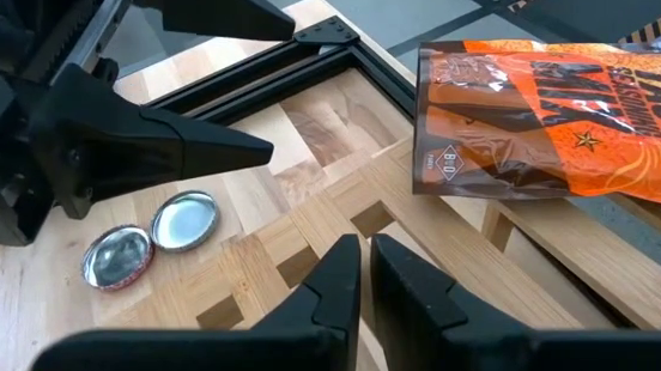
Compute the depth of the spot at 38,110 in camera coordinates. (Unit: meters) 0.121 meters or so.
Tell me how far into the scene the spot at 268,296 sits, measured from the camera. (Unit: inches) The depth is 4.5 inches.
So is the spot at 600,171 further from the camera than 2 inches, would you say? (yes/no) Yes
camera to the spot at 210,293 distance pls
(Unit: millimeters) Roughly 116 millimeters from the viewpoint.
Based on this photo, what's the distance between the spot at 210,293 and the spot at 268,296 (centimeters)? Roughly 1.8 centimeters.
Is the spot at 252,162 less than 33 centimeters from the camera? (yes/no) Yes
